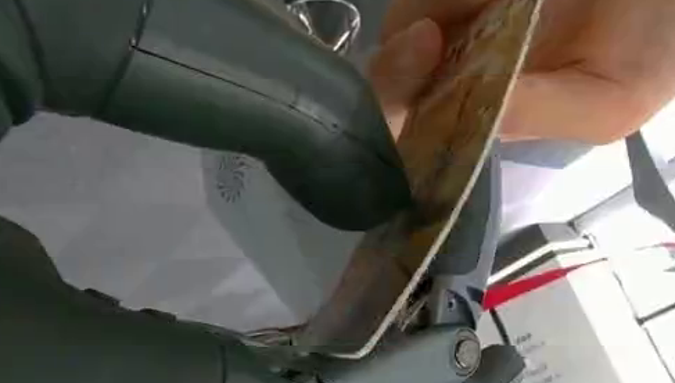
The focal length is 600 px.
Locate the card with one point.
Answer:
(442, 171)

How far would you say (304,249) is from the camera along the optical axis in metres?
1.03

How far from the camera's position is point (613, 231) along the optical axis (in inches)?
207.03

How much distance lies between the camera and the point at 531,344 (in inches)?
196.88

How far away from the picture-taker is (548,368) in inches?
192.37

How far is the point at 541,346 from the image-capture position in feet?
16.21

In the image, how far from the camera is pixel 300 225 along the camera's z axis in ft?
3.43

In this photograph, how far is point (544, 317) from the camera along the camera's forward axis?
16.258ft
